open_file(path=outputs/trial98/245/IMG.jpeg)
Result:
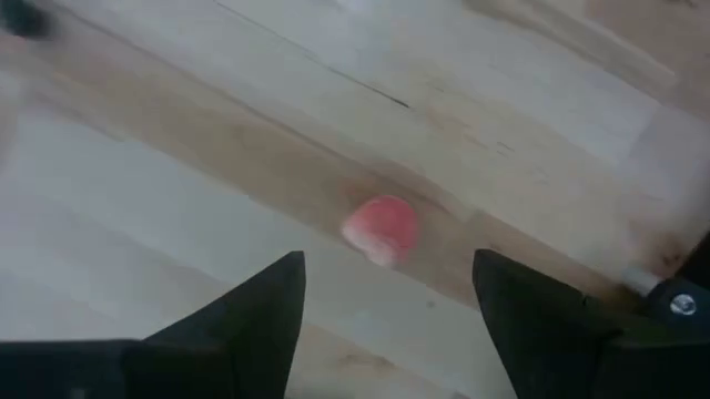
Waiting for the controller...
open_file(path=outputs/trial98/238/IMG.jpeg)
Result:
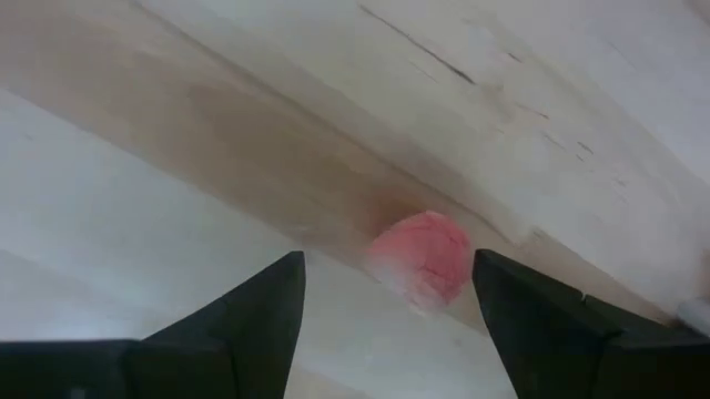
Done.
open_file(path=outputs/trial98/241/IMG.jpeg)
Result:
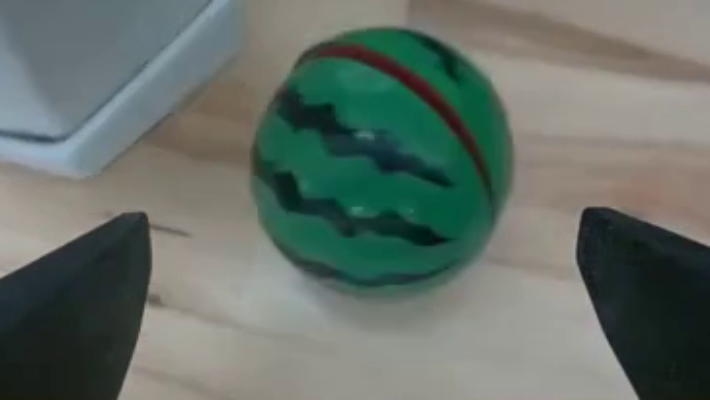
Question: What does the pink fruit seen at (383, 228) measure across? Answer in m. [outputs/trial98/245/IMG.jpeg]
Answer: 0.029

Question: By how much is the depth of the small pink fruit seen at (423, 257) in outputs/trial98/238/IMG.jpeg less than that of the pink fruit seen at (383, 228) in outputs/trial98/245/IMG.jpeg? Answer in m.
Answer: 0.051

